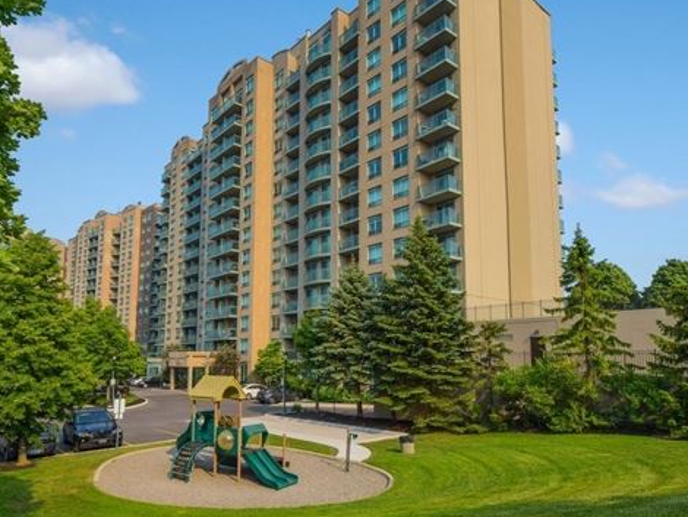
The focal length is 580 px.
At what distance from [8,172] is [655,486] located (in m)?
15.7

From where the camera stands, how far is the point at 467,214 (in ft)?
162

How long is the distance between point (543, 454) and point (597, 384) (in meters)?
8.22

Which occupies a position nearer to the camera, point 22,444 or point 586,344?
point 22,444

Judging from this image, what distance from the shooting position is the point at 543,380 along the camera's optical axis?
29164mm

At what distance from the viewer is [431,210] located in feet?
173

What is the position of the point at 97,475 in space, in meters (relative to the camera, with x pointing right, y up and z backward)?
(-8.61, -7.56, -19.88)

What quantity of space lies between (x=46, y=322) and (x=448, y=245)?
34173 millimetres

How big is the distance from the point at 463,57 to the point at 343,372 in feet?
100.0

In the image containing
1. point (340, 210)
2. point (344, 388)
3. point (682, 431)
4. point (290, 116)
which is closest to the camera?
point (682, 431)

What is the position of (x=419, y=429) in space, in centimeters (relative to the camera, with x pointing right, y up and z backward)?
(418, -950, -3181)

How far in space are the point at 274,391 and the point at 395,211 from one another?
23295 mm

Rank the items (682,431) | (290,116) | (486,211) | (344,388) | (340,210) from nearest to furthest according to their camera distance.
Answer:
(682,431)
(344,388)
(486,211)
(340,210)
(290,116)

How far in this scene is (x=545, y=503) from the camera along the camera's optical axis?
42.1ft

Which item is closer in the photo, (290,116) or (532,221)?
(532,221)

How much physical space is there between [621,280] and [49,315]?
235 ft

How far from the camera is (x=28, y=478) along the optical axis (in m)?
19.4

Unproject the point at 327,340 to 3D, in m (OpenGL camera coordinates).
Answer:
(-1.18, -5.76, -40.52)

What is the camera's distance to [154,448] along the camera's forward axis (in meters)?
25.9

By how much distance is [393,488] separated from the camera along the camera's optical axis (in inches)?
722

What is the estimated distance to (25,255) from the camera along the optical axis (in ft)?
75.8

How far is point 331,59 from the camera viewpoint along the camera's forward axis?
219 feet

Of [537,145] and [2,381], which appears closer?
[2,381]
